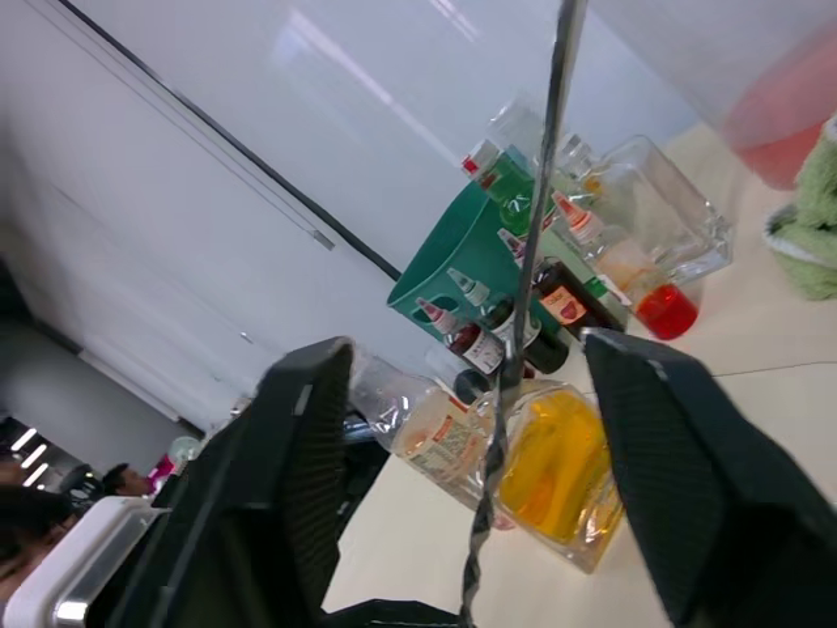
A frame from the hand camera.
### What would the coordinates of the bottle be in the camera's reference frame (x right, y forward, z up), in cm?
19.2, 40.4, 0.2

